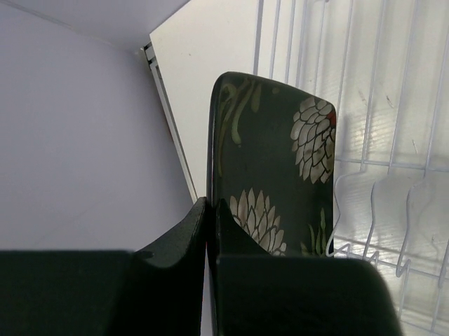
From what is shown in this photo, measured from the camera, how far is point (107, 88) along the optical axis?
1.462 ft

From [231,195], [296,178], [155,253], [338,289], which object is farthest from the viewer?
[296,178]

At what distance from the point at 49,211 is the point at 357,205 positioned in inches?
14.37

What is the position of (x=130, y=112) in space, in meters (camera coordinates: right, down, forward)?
(-0.160, -0.097, 0.469)

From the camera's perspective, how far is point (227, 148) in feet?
0.518

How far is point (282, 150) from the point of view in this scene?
0.202 m

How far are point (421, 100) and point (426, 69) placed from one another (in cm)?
3.1

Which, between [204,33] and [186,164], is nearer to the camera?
[204,33]

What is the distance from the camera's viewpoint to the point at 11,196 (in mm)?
293

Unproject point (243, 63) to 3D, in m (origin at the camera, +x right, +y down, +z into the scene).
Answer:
(0.029, -0.153, 0.392)

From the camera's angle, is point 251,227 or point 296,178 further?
point 296,178

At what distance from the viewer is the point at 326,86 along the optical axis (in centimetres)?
33.7

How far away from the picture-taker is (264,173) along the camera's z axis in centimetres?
18.6

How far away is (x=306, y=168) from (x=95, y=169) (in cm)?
29.4

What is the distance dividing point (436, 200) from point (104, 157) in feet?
1.369

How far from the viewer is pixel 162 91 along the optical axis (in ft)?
1.618

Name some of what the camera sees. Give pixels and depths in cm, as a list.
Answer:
- purple wall (77, 140): 37.6 cm
- rack floor (393, 91): 30.0 cm
- plate (273, 169): 19.4 cm

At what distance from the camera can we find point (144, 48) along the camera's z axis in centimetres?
51.3
